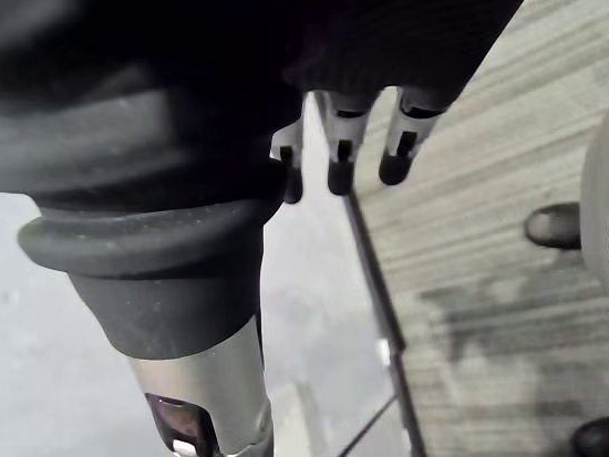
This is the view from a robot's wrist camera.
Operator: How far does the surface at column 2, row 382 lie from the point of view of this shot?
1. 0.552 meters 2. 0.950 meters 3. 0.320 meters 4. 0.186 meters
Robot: 4
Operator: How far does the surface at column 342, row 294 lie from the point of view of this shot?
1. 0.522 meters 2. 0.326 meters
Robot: 1
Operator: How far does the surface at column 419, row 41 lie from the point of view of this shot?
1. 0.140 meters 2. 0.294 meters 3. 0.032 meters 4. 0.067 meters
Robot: 4
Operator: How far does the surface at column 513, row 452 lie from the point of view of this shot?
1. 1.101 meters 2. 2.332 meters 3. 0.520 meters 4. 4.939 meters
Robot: 3
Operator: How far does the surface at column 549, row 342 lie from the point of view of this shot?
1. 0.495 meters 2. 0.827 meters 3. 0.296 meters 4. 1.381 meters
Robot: 1
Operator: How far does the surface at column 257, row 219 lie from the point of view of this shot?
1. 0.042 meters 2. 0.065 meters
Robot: 2
